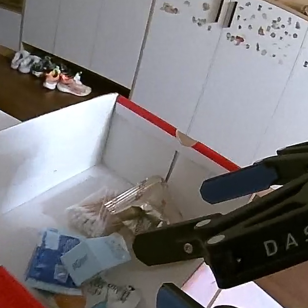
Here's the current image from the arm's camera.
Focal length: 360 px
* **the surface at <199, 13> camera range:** 1811 millimeters
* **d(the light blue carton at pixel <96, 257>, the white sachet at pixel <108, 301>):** 47 millimeters
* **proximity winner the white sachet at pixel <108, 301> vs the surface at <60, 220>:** the white sachet at pixel <108, 301>
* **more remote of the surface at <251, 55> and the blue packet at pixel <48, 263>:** the surface at <251, 55>
